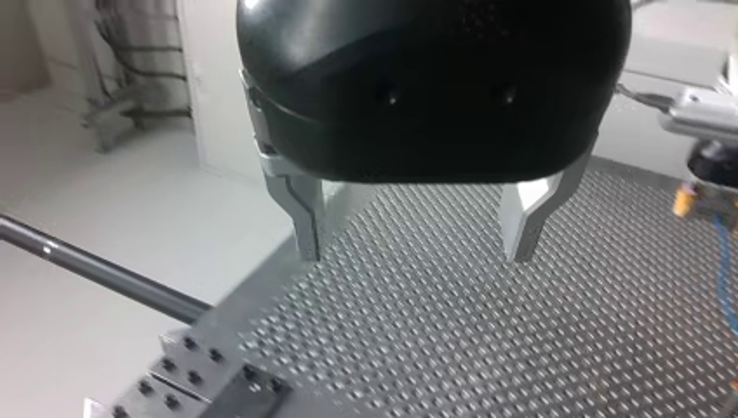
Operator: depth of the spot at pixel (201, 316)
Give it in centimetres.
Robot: About 59.2 cm.
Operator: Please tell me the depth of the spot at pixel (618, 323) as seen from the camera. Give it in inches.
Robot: Roughly 23.6 in from the viewpoint.
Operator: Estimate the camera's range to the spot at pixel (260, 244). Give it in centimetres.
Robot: 178.2 cm or so.
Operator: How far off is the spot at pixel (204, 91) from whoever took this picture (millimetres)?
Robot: It's roughly 1892 mm from the lens.
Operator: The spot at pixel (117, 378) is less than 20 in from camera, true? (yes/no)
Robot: No
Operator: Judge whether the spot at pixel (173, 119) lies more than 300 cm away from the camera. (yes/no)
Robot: No
